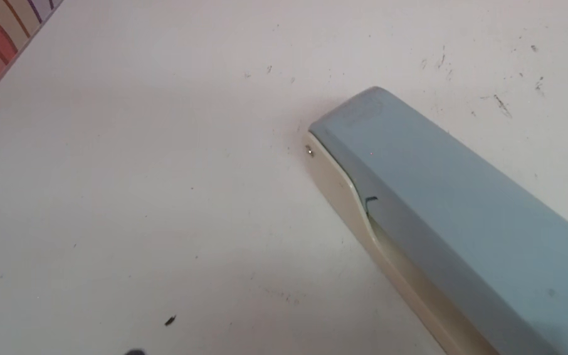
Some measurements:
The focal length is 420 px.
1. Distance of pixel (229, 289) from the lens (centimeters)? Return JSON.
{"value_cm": 19.0}
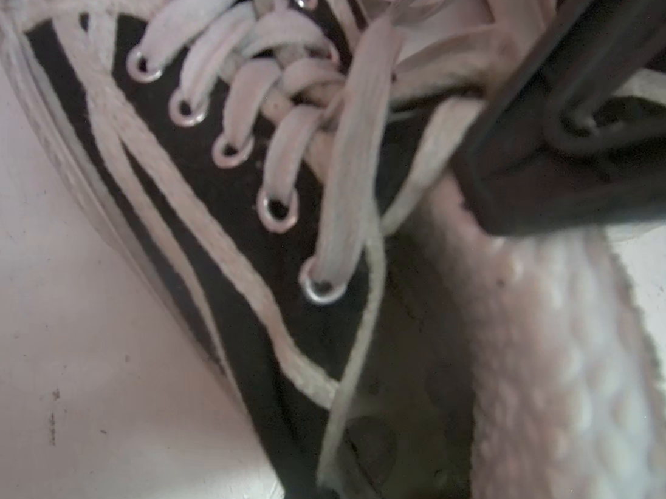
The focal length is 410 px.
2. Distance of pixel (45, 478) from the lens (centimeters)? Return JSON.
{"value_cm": 12.8}
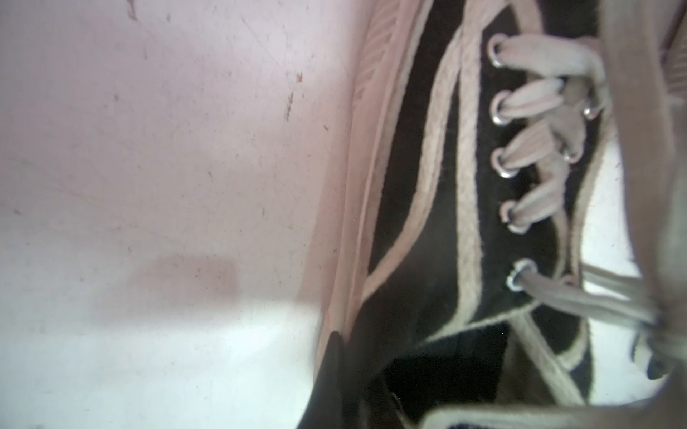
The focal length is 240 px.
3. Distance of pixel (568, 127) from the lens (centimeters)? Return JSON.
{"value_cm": 6.8}
